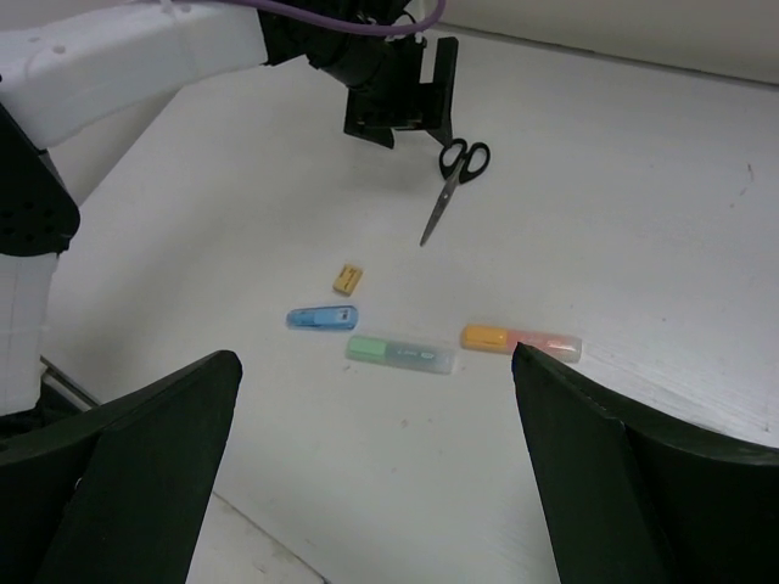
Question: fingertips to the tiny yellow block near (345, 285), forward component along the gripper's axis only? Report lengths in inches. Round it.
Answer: 11 in

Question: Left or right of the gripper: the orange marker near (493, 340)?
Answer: right

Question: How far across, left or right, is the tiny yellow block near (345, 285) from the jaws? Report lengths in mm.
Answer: left by 48 mm

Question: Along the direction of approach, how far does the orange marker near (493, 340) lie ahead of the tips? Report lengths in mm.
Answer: 198 mm

